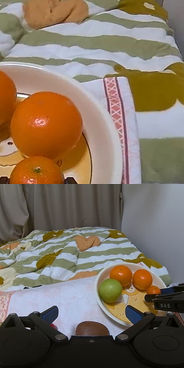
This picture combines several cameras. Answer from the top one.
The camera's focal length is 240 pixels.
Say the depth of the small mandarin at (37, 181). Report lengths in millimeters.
approx. 120 mm
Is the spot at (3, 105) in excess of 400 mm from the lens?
nope
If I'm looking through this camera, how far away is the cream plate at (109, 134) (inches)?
approx. 7.5 in
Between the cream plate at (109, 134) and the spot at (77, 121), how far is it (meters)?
approx. 0.028 m
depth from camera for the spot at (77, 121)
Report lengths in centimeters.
approx. 18.3 cm
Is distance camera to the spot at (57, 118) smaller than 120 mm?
nope
